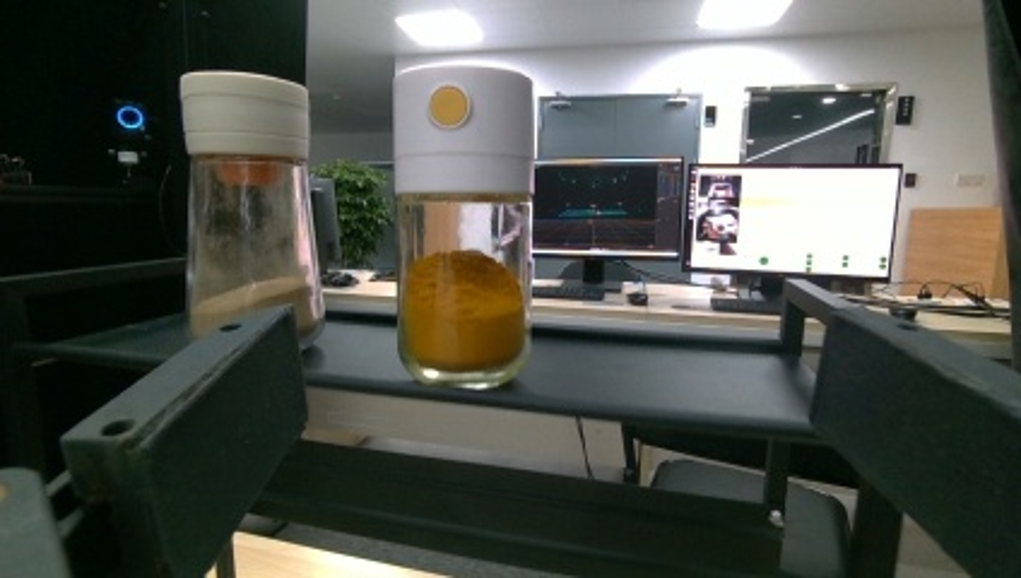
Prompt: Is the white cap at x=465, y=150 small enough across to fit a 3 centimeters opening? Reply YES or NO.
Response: NO

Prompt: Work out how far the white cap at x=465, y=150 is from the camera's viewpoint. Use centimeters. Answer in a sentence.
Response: It's 21.4 centimeters away.

